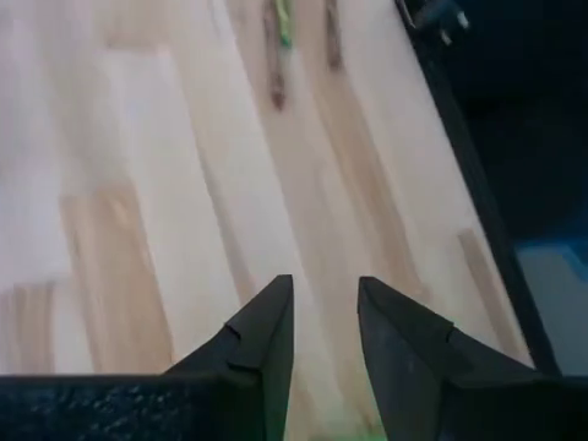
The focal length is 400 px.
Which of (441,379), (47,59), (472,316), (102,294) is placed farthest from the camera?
(472,316)

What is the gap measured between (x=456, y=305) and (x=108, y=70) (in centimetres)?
28.2

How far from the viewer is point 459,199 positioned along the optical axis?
0.30 meters

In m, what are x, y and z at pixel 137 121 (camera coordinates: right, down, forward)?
(-0.100, -0.063, 0.252)

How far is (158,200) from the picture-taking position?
9.63 inches

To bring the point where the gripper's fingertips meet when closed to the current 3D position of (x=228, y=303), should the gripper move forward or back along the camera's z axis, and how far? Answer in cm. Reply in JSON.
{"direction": "forward", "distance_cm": 13.2}

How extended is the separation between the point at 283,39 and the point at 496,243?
0.709ft

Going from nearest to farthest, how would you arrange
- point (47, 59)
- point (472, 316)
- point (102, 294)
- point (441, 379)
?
point (441, 379) < point (102, 294) < point (47, 59) < point (472, 316)

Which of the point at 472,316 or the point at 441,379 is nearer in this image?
the point at 441,379

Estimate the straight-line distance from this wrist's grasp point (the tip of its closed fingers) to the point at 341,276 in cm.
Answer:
15.5

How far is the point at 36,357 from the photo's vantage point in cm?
21.2

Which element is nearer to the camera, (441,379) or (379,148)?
(441,379)

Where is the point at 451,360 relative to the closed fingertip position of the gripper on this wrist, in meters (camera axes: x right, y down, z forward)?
(0.016, 0.002, -0.047)

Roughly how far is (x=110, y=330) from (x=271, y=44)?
0.22 m

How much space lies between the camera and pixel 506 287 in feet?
0.95

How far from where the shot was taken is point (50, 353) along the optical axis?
21.4 cm

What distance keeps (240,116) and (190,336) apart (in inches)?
5.72

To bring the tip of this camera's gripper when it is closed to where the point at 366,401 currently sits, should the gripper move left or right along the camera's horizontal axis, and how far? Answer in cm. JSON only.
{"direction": "right", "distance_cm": 3.7}

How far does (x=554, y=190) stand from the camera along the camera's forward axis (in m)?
0.30

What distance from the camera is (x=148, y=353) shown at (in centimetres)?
22.5

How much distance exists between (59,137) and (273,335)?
0.23 metres

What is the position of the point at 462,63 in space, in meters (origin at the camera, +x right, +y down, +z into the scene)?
(0.130, -0.121, 0.305)

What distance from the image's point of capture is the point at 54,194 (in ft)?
0.76

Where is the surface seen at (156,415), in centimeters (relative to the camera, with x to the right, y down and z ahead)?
(-1.2, 1.8, 3.5)

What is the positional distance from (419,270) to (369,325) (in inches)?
7.67

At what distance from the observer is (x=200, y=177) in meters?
0.25
